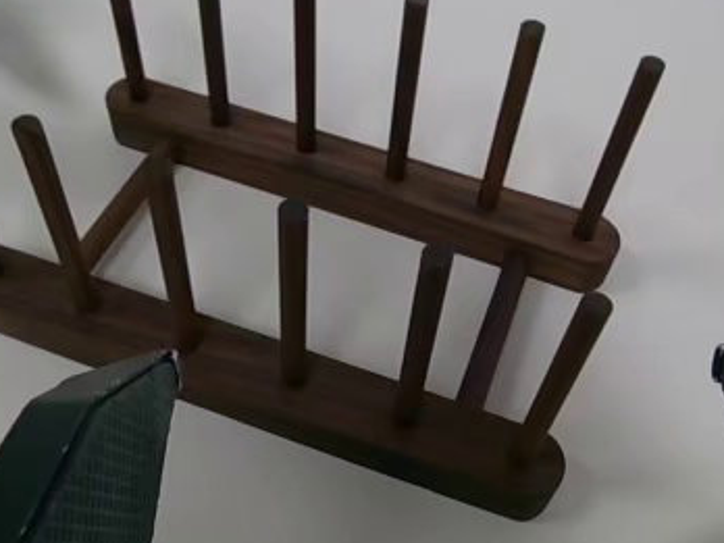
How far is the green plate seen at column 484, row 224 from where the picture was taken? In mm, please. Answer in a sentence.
I can't spot any green plate.
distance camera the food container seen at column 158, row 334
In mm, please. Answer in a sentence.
This image doesn't seem to have a food container in it.
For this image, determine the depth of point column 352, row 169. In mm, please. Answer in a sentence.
The camera is 301mm from point column 352, row 169.
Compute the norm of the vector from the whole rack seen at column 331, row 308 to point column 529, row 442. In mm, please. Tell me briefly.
Close to 92mm.
